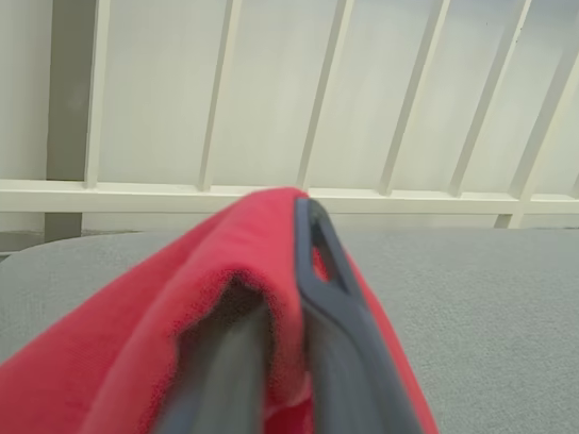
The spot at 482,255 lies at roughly sixty-one centimetres from the camera.
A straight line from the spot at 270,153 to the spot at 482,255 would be sixty-four centimetres long.
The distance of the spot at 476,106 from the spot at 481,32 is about sixteen centimetres.
